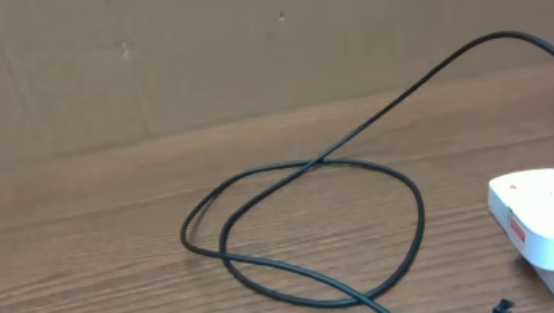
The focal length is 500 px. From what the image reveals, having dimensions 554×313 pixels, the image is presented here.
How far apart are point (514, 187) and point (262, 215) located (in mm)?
198

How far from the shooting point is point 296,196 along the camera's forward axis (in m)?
0.46

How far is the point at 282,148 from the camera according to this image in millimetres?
546

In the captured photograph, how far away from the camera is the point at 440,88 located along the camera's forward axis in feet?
1.98

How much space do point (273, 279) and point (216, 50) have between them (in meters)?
0.33

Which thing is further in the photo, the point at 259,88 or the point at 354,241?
the point at 259,88

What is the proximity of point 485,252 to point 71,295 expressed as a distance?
1.040 ft

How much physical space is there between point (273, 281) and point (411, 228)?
0.12 metres

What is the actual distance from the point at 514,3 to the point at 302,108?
26.5cm

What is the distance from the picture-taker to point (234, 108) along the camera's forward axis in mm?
634

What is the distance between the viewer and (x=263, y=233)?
0.42 meters

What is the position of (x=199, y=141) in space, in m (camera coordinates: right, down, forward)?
(-0.096, -0.019, 0.608)

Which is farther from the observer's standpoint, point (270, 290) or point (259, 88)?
point (259, 88)

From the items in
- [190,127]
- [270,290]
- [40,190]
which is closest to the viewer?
[270,290]

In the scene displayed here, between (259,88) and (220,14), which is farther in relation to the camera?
(259,88)

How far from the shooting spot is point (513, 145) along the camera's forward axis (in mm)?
469

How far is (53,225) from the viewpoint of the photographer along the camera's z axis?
1.623ft

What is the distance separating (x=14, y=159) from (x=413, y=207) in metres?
0.53

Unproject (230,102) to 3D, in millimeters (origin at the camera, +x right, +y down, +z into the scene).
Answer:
(-61, -68, 631)

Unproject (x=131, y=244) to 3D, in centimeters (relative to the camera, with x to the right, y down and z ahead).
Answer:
(-13.2, 7.9, 44.2)

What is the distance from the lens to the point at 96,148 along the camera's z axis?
648mm

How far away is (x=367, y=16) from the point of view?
589 mm

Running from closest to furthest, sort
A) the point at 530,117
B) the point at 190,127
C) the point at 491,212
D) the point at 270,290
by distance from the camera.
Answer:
the point at 270,290 < the point at 491,212 < the point at 530,117 < the point at 190,127
